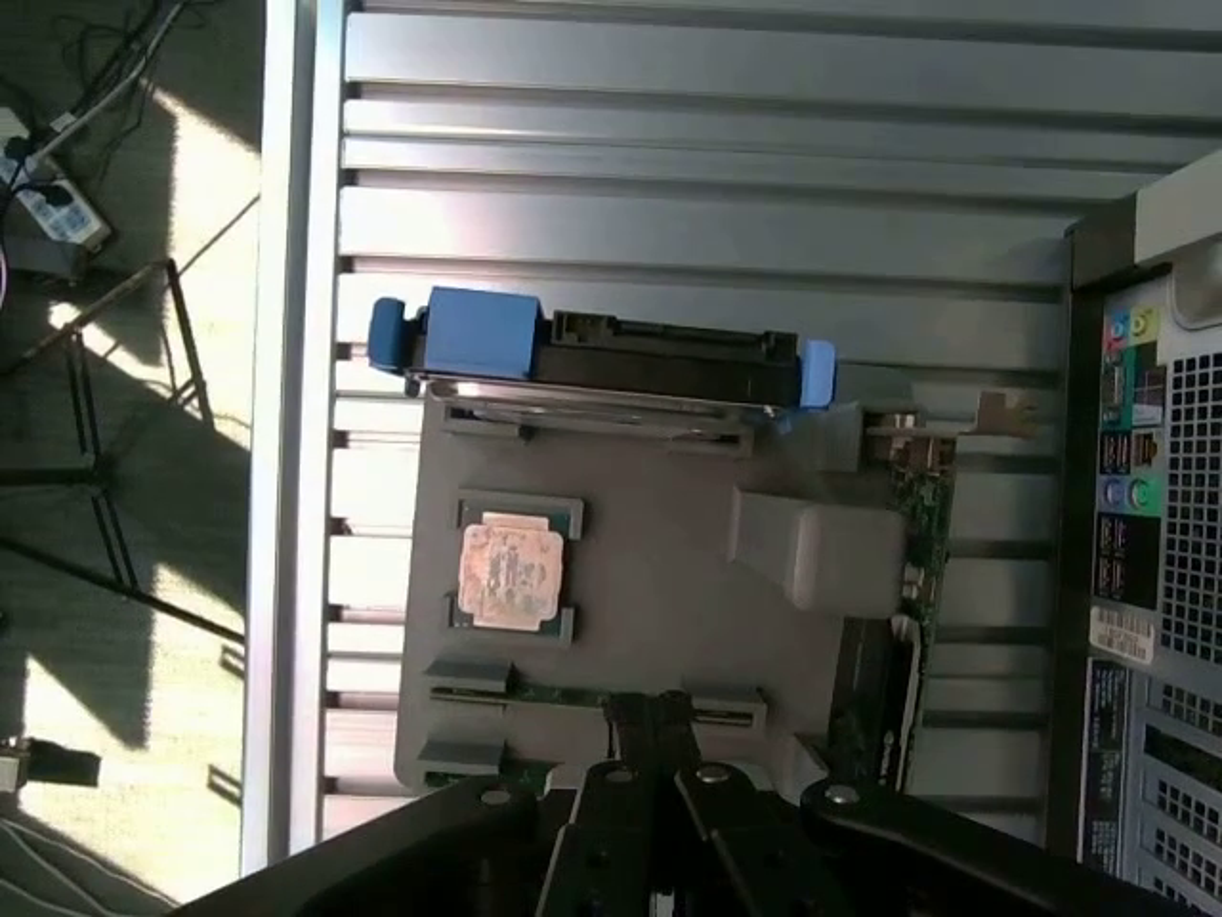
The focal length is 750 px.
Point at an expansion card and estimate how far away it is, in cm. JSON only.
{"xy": [927, 553], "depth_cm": 26.7}
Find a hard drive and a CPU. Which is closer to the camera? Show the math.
Hard drive: at (629, 363), depth ≈ 18.9 cm
CPU: at (512, 574), depth ≈ 32.2 cm
Comparison: 18.9 < 32.2
Closer: hard drive
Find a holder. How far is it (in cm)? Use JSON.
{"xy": [650, 516], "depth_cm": 33.6}
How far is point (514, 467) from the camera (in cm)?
33.6
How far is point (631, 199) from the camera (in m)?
0.343
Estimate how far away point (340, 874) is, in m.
0.080
